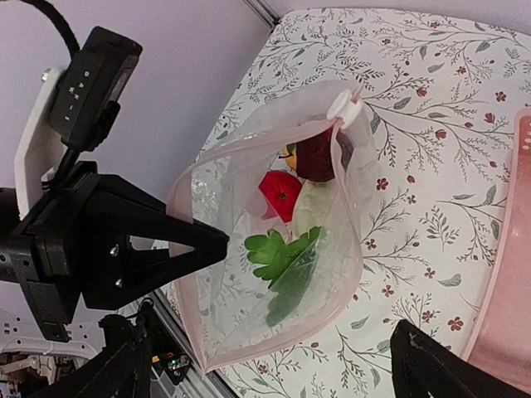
What's the approach-axis offset to the red fruit at (280, 188) from the fingertips? Roughly is fine.
=> 10 inches
Lateral offset direction of the red fruit at (280, 188) relative to the TCP: left or right?
=> right
